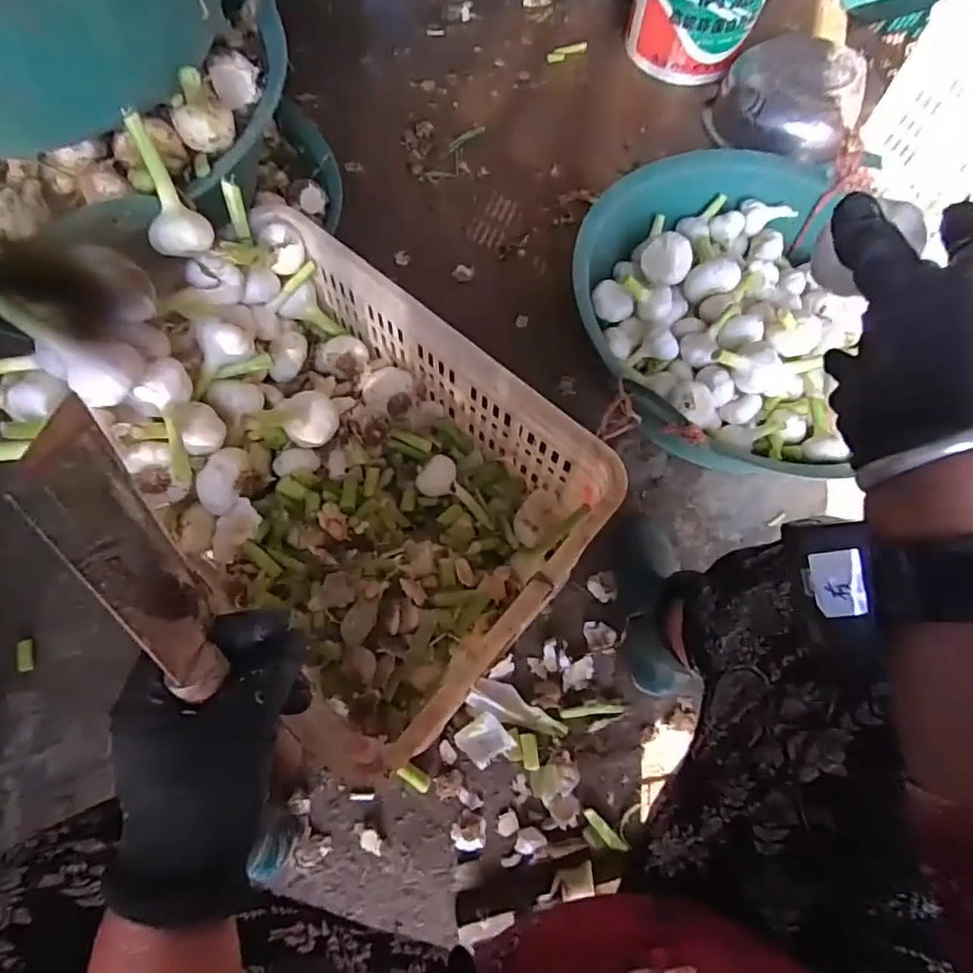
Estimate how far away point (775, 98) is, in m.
1.118
